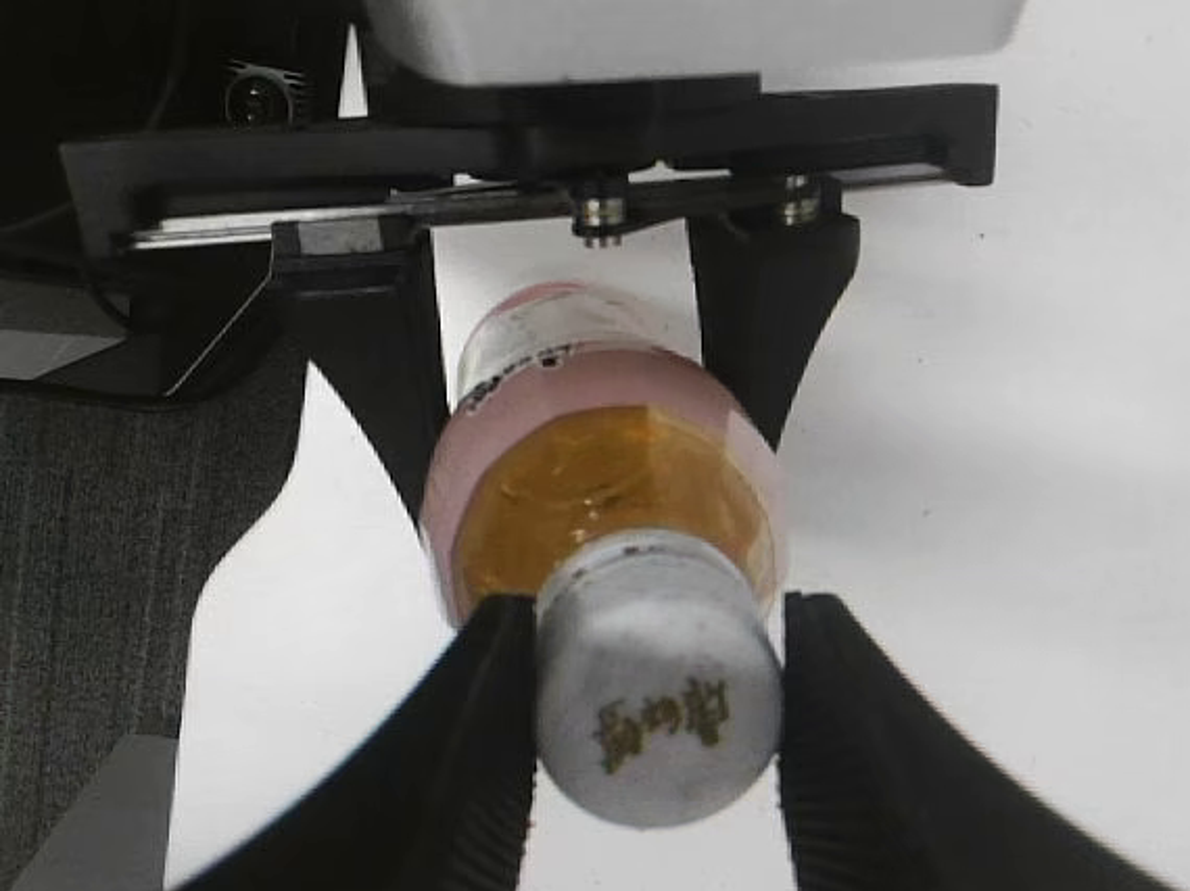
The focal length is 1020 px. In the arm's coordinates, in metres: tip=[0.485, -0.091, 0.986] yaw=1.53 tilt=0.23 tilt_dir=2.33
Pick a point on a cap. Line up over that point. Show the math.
Cap: pixel (658, 708)
Where the gripper would land: (663, 676)
Error right in the image ≈ -0.002 m
Error up in the image ≈ 0.000 m
Image right, in the arm's axes = (cos(yaw), sin(yaw)) = (cos(1.53), sin(1.53)) = (0.041, 0.999)
Image up, in the arm's axes = (-sin(yaw), cos(yaw)) = (-0.999, 0.041)
Move = error right × image right + error up × image up = -0.002 × (0.041, 0.999) + 0.000 × (-0.999, 0.041) = (0.000, -0.002) m
Goal = tip + move = (0.485, -0.091) + (0.000, -0.002) = (0.485, -0.093) m
Length of the move = √(0.000² + (-0.002)²) = 0.002 m
Lined up already (within 0.02 m)? 0.002 < 0.02, so yes
